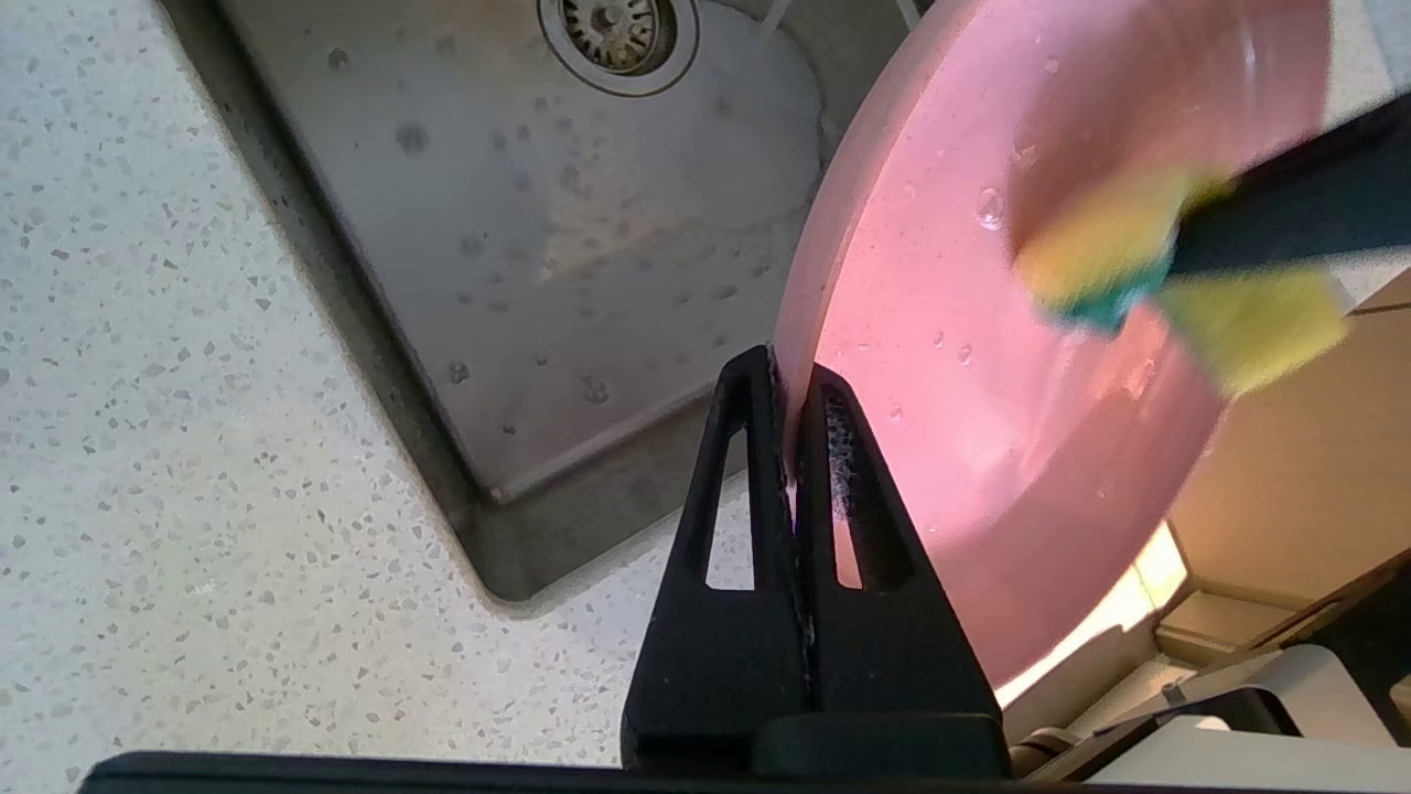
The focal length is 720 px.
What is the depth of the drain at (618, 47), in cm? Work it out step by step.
Actual size ≈ 10.9 cm
Opposite edges: (551, 47), (696, 47)
Size in the image = 696 - 551 = 145 px
Depth = focal length × actual size / size in the image = 720 × 10.9 / 145 = 54.1 cm
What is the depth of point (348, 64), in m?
0.447
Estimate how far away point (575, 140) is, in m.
0.500
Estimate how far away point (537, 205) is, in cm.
48.6
